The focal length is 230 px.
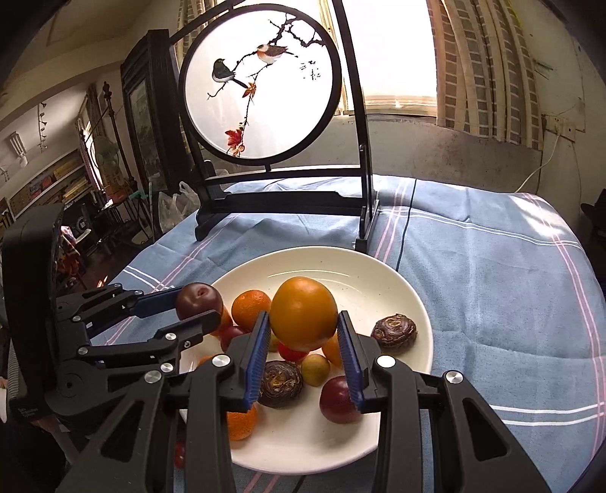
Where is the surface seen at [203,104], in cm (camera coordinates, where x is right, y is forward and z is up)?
(-18.5, 32.8, 27.9)

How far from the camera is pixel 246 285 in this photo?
0.29 meters

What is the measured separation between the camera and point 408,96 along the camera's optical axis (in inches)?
28.49

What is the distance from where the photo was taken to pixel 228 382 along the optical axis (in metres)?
0.07

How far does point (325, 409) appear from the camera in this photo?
147mm

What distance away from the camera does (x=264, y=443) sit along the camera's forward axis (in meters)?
0.14

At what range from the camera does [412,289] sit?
215 mm

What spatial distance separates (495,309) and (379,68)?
1.00 meters

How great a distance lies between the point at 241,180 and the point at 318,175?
0.15 metres

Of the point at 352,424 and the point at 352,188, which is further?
the point at 352,188

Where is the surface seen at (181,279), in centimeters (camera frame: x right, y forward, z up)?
(-19.3, 33.1, -3.3)

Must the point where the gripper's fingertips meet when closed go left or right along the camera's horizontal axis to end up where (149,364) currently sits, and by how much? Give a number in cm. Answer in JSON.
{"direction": "left", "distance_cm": 8.9}

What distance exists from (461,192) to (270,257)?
1.431ft

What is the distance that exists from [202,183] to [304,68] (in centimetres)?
31.7

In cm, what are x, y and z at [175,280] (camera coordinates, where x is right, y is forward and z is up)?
(-22.3, 35.9, -3.8)

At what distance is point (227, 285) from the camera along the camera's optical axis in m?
0.28

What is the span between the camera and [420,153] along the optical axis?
0.83m

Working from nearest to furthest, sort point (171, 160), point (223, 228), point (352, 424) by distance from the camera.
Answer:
point (352, 424)
point (223, 228)
point (171, 160)

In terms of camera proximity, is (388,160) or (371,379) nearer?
(371,379)

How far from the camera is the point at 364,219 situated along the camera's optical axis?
1.048 feet

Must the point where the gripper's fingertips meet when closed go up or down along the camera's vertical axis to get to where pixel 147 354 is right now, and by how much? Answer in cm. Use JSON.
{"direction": "down", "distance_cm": 1.9}

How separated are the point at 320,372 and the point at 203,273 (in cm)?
25.7

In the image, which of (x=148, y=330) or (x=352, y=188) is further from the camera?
(x=352, y=188)

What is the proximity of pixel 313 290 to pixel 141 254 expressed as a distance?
50.2 centimetres

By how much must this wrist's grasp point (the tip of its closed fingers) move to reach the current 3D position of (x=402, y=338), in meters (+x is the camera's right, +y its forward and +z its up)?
(0.081, 0.047, -0.032)

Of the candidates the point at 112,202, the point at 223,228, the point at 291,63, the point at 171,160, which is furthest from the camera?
the point at 112,202

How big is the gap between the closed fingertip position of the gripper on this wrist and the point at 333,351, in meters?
0.07
